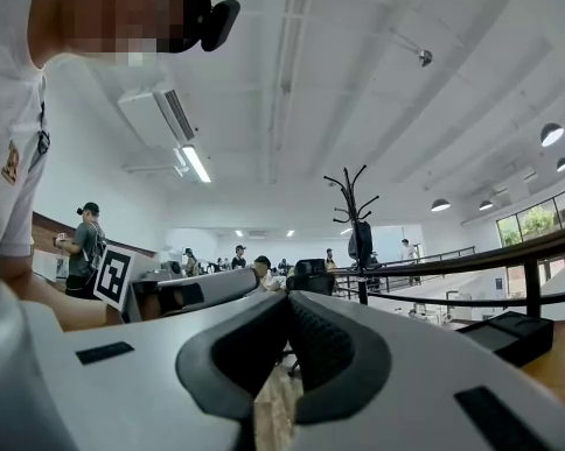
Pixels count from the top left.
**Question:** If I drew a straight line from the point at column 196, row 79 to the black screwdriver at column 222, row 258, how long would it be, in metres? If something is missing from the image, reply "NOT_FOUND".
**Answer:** NOT_FOUND

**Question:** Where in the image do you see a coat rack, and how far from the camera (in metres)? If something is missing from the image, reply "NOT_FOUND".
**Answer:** column 353, row 212, 1.21 m

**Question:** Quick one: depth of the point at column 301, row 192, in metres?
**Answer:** 5.21

